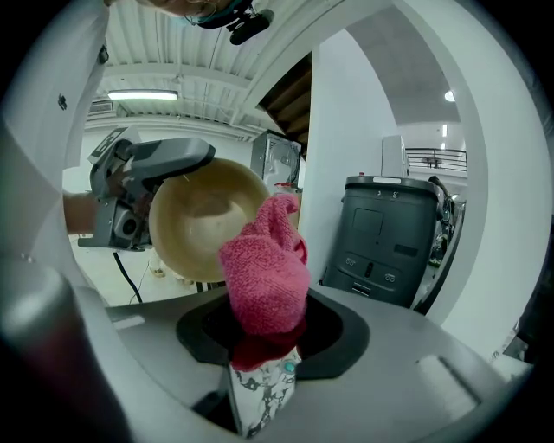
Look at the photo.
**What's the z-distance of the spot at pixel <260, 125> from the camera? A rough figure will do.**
256 cm

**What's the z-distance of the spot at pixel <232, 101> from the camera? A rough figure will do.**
191 cm

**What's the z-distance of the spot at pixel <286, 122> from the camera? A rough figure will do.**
206 cm

